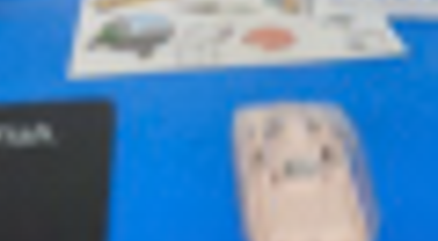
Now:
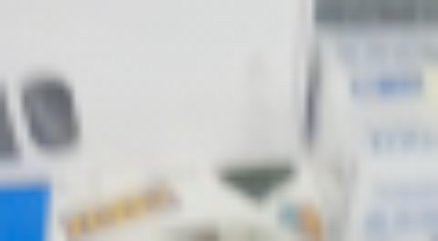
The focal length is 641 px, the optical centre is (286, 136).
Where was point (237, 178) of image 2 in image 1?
out of view
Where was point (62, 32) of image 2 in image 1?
out of view
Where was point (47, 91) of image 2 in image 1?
out of view
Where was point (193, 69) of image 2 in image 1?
out of view
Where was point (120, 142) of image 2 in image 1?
out of view
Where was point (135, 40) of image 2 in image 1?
out of view
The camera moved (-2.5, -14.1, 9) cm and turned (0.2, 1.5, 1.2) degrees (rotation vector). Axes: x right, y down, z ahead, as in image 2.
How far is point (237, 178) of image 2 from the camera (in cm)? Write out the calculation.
Same point in image 1: out of view, so can't triangulate
Estimated depth ≈ 38.2 cm
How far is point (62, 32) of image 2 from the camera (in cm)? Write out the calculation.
Same point in image 1: out of view, so can't triangulate
Estimated depth ≈ 31.6 cm
